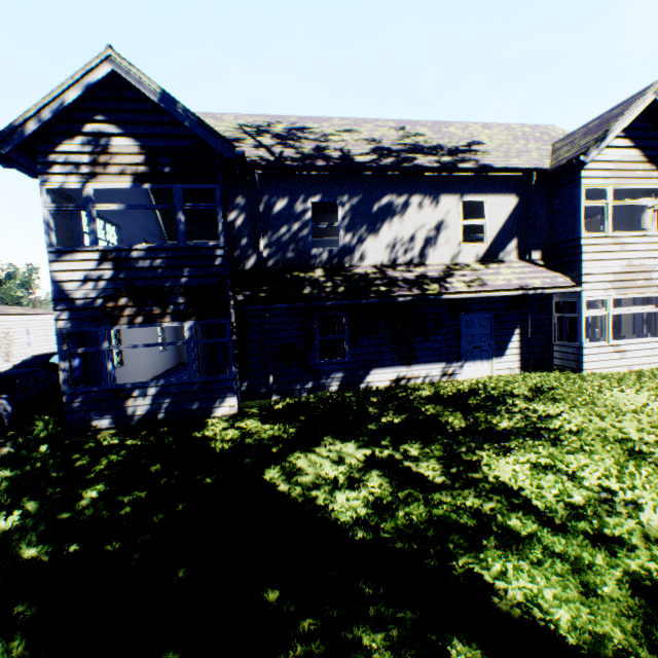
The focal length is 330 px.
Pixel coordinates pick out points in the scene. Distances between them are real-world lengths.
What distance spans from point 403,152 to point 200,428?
35.4 feet

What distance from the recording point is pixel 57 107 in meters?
7.41

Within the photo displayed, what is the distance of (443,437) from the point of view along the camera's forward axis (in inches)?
271

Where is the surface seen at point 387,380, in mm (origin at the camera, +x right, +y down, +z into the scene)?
(1904, 1701, 10781)

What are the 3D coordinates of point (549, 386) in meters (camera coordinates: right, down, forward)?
(6.44, 1.67, 9.61)

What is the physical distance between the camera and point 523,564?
12.8ft

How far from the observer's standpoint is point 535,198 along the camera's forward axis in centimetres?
1131

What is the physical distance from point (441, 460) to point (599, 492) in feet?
7.73

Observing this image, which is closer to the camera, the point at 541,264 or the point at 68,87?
the point at 68,87

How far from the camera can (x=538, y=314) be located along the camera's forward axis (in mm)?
11570

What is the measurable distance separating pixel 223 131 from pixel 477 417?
1274 centimetres

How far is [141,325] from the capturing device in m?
8.40

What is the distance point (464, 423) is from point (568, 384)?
4460 millimetres

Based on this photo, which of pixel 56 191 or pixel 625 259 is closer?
pixel 56 191

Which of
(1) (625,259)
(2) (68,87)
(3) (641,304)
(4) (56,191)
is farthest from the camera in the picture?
(3) (641,304)

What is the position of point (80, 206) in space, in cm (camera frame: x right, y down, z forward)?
(-607, -300, 804)

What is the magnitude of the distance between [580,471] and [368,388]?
19.4 feet

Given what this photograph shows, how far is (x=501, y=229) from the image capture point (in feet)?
36.6

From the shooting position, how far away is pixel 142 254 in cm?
833

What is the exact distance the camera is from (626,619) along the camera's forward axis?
10.7 feet

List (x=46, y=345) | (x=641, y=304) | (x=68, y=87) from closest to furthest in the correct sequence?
(x=68, y=87) < (x=641, y=304) < (x=46, y=345)

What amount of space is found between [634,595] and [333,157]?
11213mm
